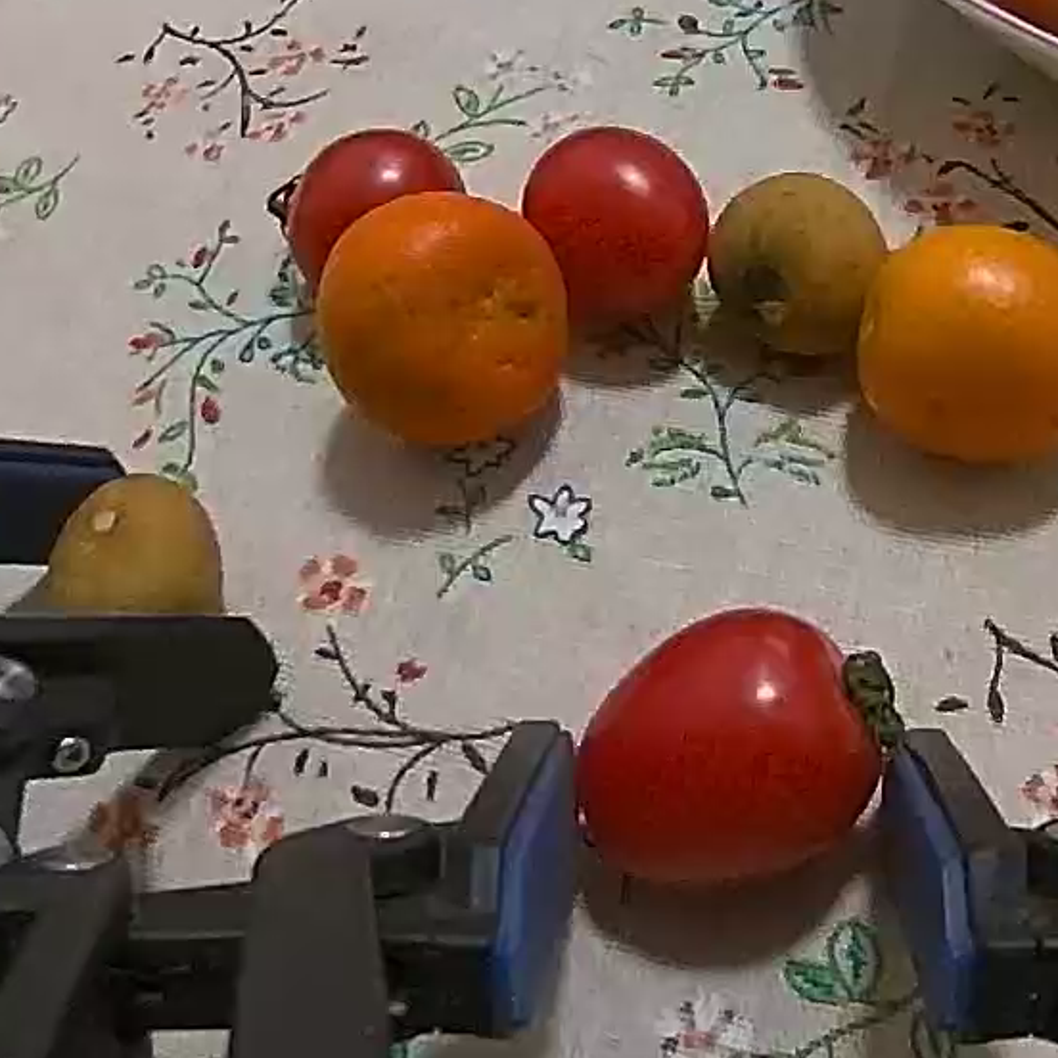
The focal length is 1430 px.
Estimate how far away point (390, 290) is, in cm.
19.2
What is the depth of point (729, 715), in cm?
13.5
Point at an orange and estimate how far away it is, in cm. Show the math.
Pixel: (439, 298)
Opposite edges: (440, 192), (440, 447)
Apparent span = 447 - 192 = 255 px
Real span ≈ 3.6 cm
Depth = focal length * real span / apparent span = 1430 * 3.6 / 255 = 20.2 cm
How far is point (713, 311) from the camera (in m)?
0.225
